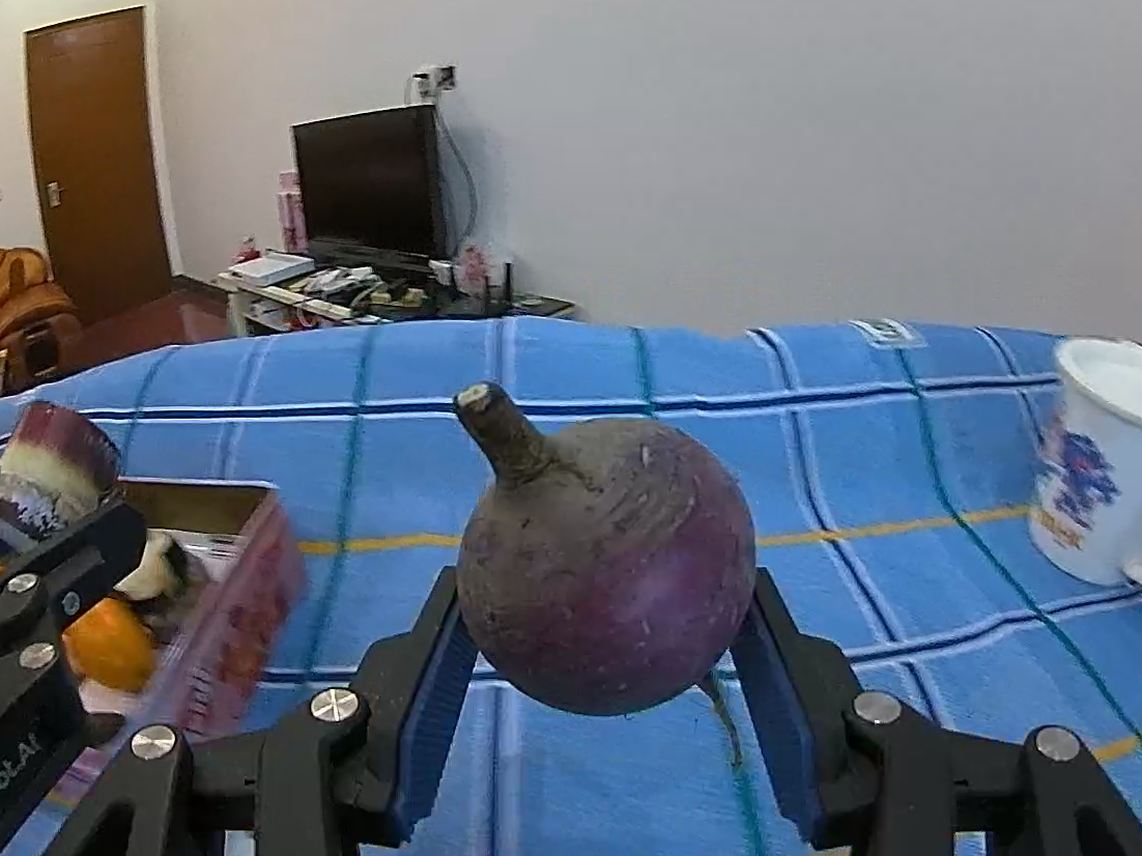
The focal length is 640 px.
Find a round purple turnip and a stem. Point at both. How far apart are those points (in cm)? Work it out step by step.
Round purple turnip: pixel (606, 548), depth ≈ 8.5 cm
Stem: pixel (491, 418), depth ≈ 8.9 cm
Difference across the image ≈ 2.4 cm
Depth difference = 8.9 - 8.5 = 0.4 cm
Total distance = √(difference across the image² + depth difference²) = √(2.4² + 0.4²) = 2.4 cm
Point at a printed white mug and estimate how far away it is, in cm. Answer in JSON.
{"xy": [1124, 446], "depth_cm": 20.8}
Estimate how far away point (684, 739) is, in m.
0.20
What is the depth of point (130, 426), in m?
0.32
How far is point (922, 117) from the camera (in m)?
0.98
